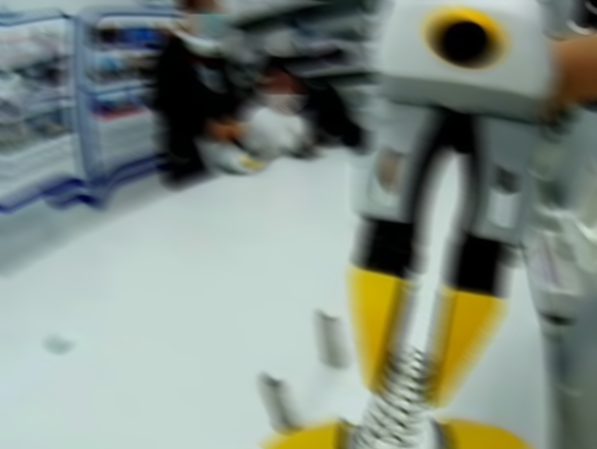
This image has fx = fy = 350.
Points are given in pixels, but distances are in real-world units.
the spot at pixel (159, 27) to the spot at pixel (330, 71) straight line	1.336m
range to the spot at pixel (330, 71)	2.248m
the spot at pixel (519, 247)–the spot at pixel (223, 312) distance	0.401m
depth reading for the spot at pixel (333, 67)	2.219m
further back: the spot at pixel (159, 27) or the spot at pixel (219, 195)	the spot at pixel (159, 27)
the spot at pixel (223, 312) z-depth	0.456m
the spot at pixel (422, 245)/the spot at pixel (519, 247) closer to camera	the spot at pixel (519, 247)
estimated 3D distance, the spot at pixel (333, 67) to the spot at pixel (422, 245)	1.972m
